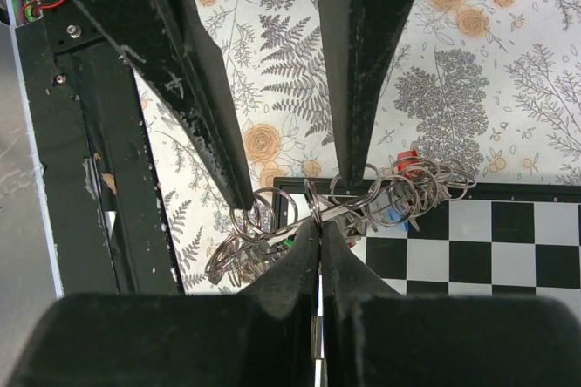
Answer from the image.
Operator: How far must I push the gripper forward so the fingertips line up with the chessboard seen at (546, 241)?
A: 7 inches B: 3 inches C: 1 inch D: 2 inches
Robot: B
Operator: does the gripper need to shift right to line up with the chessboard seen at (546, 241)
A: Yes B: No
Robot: A
